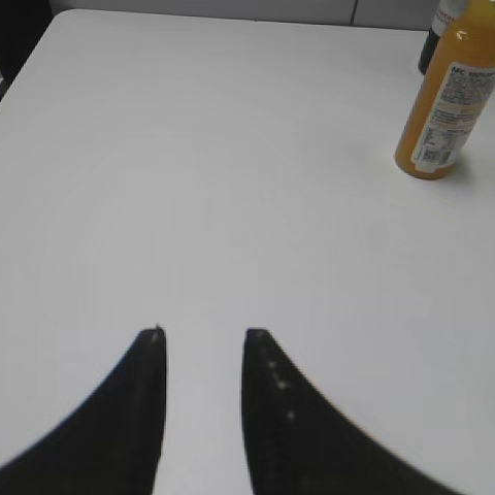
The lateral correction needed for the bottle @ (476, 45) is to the right.
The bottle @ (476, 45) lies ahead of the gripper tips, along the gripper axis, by 30.9 cm.
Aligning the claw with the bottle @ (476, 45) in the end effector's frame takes 20.8 cm to the right and 7.0 cm up.
